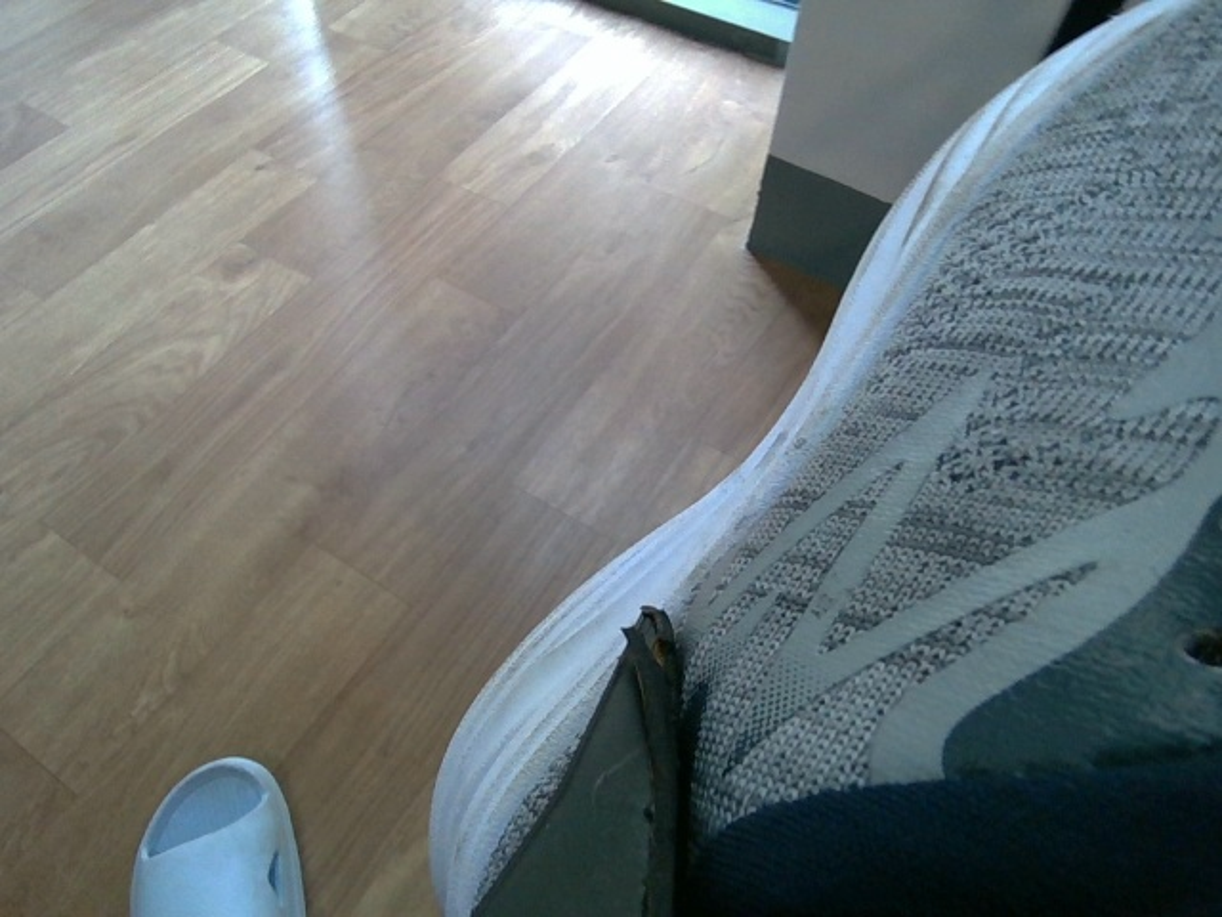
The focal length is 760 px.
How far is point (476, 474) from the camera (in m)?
0.646
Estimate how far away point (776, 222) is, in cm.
76.9
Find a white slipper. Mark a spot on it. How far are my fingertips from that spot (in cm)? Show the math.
Where the fingertips would meet: at (676, 630), depth ≈ 10.2 cm
White slipper: at (209, 841), depth ≈ 46.7 cm
Ahead = object depth - fingertip depth = 46.7 - 10.2 = 36.5 cm
Right of the fingertips ≈ -25.7 cm
Down from the fingertips ≈ 20.8 cm
Straight-line distance = sqrt(ahead^2 + right^2 + down^2) = sqrt(36.5^2 + (-25.7)^2 + 20.8^2) = 49.2 cm
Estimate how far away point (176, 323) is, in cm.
75.3
